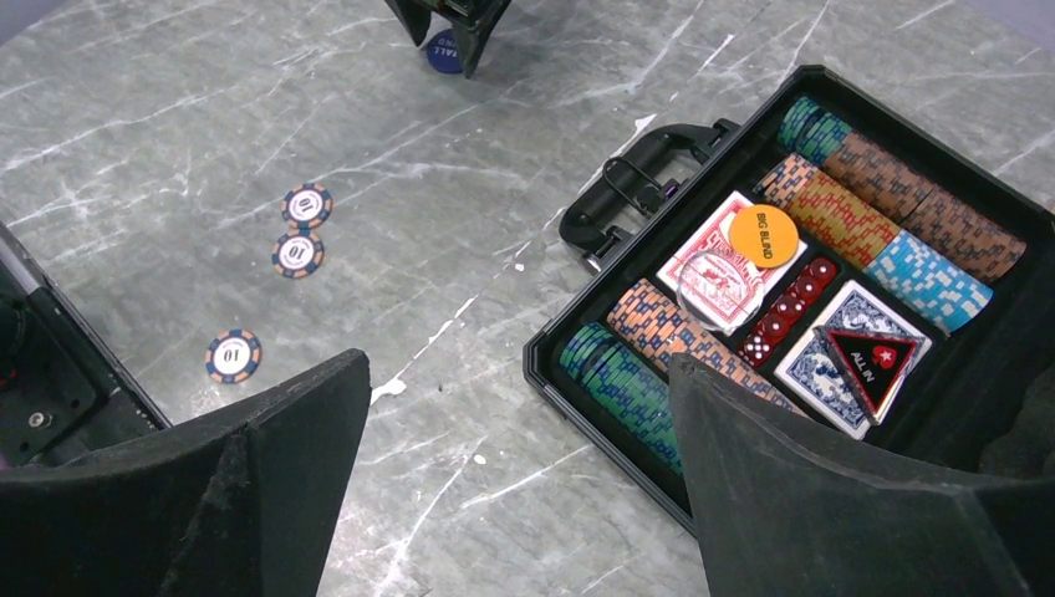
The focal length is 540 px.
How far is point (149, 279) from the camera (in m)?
0.420
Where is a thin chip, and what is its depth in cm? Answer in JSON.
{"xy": [232, 355], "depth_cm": 39.6}
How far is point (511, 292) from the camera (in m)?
0.406
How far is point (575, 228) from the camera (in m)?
0.398
